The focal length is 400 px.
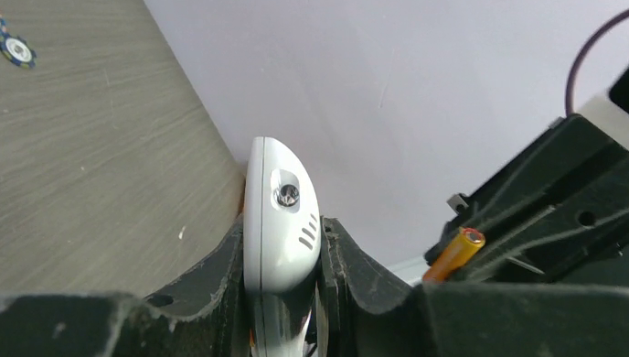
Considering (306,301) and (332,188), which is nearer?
(306,301)

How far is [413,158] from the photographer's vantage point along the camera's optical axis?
809 mm

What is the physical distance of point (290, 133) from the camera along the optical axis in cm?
81.5

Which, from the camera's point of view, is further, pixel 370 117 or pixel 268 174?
pixel 370 117

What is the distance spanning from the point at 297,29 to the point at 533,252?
0.63m

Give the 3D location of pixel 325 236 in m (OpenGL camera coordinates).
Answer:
(0.003, -0.017, -0.119)

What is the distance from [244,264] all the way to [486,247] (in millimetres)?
150

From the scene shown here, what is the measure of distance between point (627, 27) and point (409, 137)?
0.40 m

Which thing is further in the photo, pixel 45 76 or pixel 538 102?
pixel 538 102

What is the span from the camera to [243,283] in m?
0.10

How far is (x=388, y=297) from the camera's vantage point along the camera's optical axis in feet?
0.25

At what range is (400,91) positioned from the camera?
76.5 cm

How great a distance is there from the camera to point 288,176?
0.10m

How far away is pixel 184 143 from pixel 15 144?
0.974 ft

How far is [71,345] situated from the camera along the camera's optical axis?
3.0 cm

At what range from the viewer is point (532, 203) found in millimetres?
217

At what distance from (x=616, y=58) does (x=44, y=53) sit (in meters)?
0.89

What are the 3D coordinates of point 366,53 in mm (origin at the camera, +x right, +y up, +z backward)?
(97, 236, -747)

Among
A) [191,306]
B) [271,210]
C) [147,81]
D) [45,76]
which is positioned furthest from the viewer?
[147,81]

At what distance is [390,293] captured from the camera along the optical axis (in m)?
0.08

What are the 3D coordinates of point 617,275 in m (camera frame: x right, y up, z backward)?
(0.178, -0.057, -0.239)

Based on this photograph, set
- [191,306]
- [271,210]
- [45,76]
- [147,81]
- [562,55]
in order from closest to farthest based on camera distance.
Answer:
[191,306] < [271,210] < [45,76] < [147,81] < [562,55]

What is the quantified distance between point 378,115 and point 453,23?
210mm
